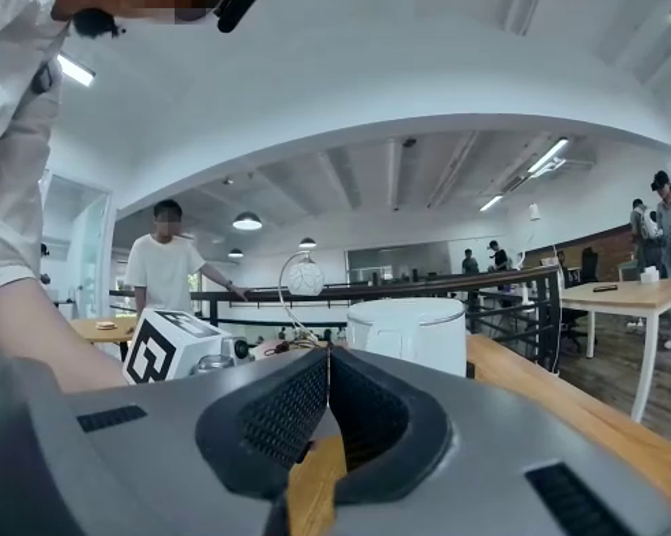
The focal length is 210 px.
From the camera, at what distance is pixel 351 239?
6.409 m

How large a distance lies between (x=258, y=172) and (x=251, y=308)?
405.9 centimetres

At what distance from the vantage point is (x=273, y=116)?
1509mm

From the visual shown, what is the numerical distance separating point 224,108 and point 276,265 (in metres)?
5.278

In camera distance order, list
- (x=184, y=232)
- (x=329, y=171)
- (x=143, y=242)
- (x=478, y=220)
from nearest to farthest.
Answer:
1. (x=143, y=242)
2. (x=329, y=171)
3. (x=184, y=232)
4. (x=478, y=220)

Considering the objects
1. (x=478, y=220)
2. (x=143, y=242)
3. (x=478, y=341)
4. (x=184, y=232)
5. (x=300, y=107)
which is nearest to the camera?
(x=478, y=341)

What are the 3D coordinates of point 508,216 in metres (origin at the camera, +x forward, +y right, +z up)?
(5.649, 5.798, 1.594)

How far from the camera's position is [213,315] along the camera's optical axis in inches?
61.58

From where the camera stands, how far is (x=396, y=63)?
129.1 centimetres

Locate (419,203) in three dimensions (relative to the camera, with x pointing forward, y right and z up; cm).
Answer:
(610.5, 268.2, 199.4)

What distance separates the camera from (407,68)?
126.9 cm

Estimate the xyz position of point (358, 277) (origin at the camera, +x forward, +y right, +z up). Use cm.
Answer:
(642.3, 70.2, -30.3)

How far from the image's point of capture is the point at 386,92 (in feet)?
4.252

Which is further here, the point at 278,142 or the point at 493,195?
the point at 493,195

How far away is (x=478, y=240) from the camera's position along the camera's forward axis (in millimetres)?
5737

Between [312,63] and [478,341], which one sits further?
[312,63]

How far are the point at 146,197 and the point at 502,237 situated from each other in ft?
28.132

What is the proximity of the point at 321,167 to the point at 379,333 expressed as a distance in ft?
14.953

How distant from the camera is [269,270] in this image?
6.666 meters

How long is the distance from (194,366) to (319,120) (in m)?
1.778

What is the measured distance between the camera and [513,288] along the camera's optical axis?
2.088 meters

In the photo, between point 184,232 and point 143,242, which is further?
point 184,232

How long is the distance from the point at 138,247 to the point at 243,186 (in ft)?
13.113
